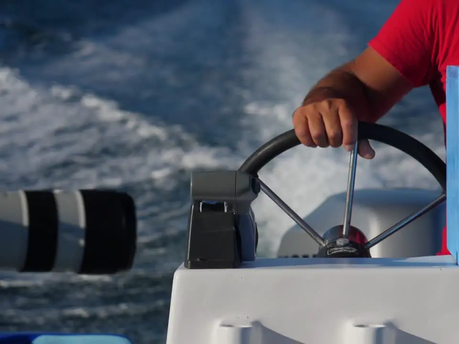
(1) What's the overall length of the boat steering wheel near [346, 232]? [m] Roughly is fine.
Solution: The real-world length of the boat steering wheel near [346, 232] comes to approximately 0.4 m.
(2) Verify: width of the stainless steel wheel spoke near [349, 191] > 0.03 m?
Solution: no
